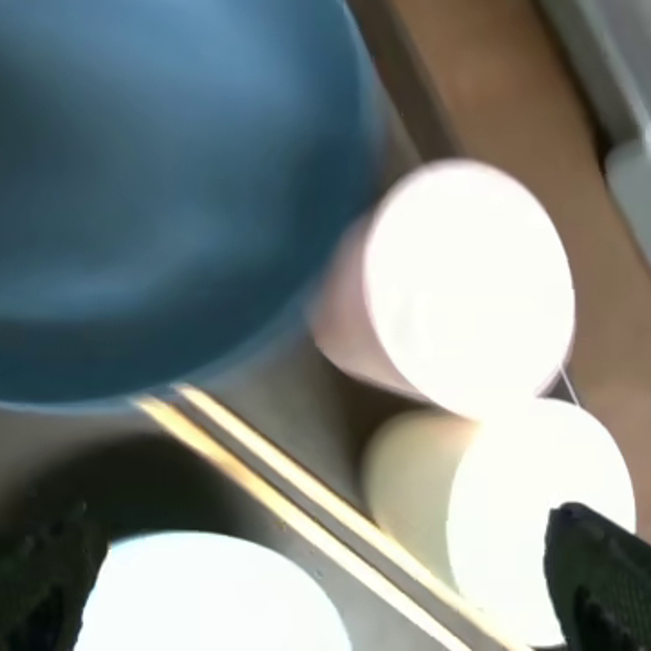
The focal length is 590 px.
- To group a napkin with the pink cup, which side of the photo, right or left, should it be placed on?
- Right.
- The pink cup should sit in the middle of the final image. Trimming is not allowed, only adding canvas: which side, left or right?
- Right.
